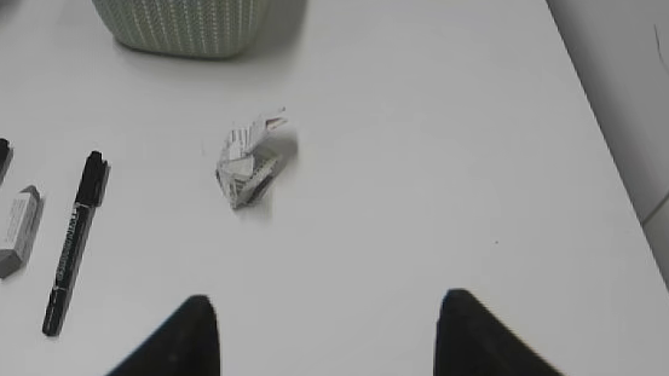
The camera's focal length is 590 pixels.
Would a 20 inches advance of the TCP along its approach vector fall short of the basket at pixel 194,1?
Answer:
no
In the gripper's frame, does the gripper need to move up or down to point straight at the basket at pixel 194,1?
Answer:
Move the gripper up.
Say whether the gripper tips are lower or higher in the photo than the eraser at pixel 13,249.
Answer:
In the photo, the gripper tips appear lower than the eraser at pixel 13,249.
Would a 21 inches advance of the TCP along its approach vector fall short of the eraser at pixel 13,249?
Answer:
no
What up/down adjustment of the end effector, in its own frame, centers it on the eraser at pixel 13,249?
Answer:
It's 3.8 inches down.
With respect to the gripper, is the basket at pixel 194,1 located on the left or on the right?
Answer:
Left, as far as I can tell.
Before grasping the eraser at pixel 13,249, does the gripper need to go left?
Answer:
yes
